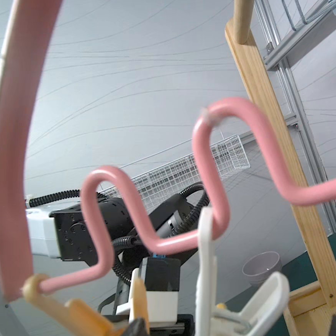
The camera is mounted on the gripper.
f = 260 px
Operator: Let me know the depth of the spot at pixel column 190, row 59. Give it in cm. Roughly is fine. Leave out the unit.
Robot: 77
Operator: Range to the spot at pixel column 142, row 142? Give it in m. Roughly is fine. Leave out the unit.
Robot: 0.76
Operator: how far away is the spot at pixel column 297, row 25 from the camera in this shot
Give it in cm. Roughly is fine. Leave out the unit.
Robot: 57
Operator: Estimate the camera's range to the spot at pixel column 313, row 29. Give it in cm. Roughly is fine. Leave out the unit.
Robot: 56
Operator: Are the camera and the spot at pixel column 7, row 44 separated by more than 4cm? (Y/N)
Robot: Y
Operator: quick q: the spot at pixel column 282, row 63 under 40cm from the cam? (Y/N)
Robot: N
